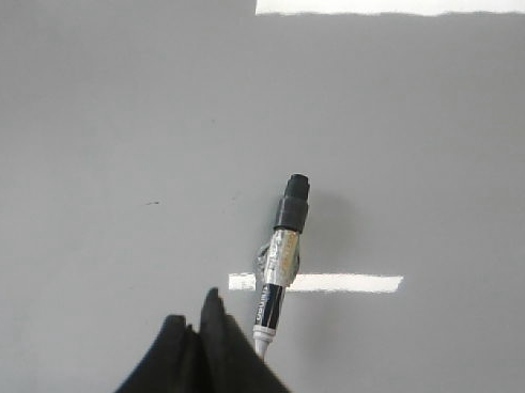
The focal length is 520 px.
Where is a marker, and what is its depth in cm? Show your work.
Location: (292, 210)
Endpoints: (265, 263), (296, 269)
Size in pixels = √((296 - 265)² + (269 - 263)²) = 32 px
Physical size ≈ 2.1 cm
Depth = focal length · physical size / size in pixels = 520 · 2.1 / 32 = 34.1 cm
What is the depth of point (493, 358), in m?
0.36
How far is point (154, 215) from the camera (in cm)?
37.6
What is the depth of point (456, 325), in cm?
36.5
